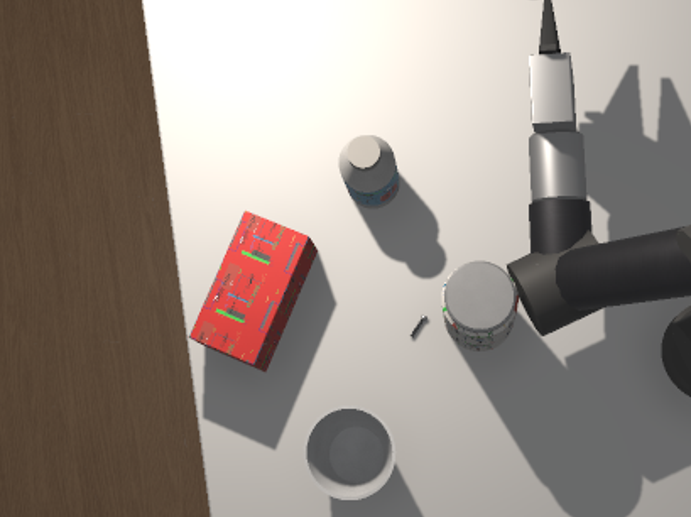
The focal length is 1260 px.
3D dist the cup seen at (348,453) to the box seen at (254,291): 18.1 cm
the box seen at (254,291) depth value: 117.7 cm
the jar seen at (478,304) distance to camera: 108.6 cm
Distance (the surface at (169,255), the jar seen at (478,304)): 106.9 cm
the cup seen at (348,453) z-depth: 121.3 cm
